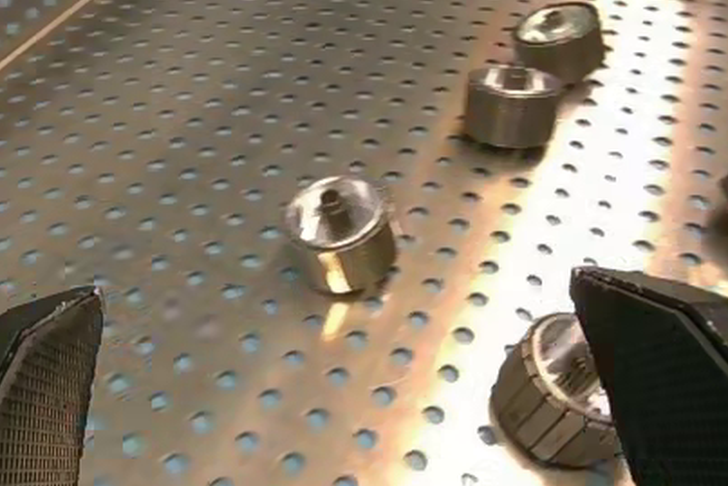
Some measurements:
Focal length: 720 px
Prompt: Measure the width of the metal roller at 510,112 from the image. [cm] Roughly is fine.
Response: Close to 3 cm.

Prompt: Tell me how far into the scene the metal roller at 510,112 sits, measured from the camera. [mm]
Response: The metal roller at 510,112 sits about 264 mm away.

